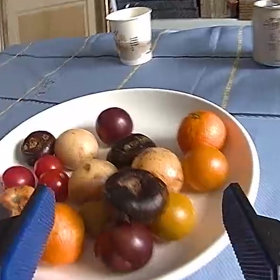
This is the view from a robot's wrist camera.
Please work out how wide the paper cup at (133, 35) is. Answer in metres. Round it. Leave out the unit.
0.06
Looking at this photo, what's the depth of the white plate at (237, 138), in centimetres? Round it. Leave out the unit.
28
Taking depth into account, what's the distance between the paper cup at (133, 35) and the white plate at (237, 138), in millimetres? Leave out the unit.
282
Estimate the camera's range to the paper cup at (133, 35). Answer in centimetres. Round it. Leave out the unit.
50
